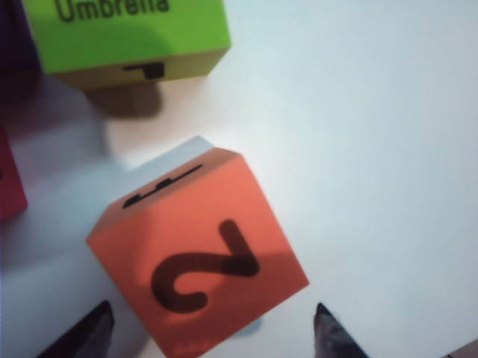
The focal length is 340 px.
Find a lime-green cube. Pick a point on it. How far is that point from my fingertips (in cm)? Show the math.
Where the fingertips would meet: at (212, 315), depth ≈ 9.5 cm
Lime-green cube: at (95, 44), depth ≈ 8.9 cm
Ahead = object depth - fingertip depth = 8.9 - 9.5 = -0.6 cm
Right of the fingertips ≈ -3.0 cm
Down from the fingertips ≈ -7.3 cm
Straight-line distance = sqrt(ahead^2 + right^2 + down^2) = sqrt((-0.6)^2 + (-3.0)^2 + (-7.3)^2) = 7.9 cm
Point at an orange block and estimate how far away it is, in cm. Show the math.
Location: (193, 246)
Edge pixels: (126, 298), (270, 208)
Span in pixels = sqrt((270 - 126)^2 + (298 - 208)^2) = 170 px
Physical span ≈ 4.9 cm
Depth = focal length * physical span / span in pixels = 340 * 4.9 / 170 = 9.8 cm
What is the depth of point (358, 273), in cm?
17.7
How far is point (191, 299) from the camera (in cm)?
10.2
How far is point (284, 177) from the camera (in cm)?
16.0
